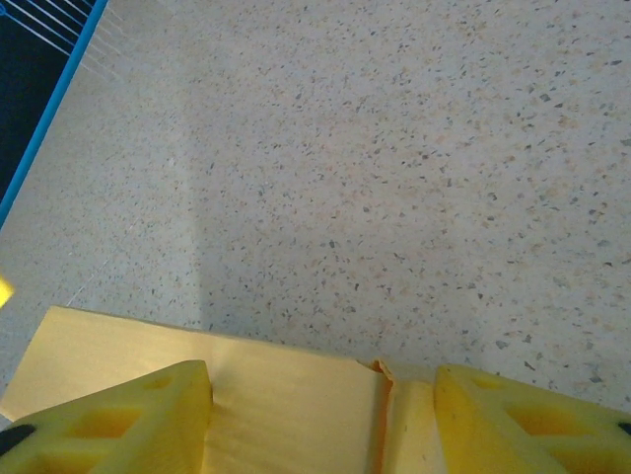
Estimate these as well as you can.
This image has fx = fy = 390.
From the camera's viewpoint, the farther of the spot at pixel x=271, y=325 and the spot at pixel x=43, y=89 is the spot at pixel x=43, y=89.
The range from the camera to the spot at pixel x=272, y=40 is 12.1 inches.
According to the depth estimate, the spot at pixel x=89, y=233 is 14.7 inches from the camera.
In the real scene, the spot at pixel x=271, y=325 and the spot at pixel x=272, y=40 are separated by 8.9 inches, point to point.
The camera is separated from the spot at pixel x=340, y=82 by 9.9 inches.
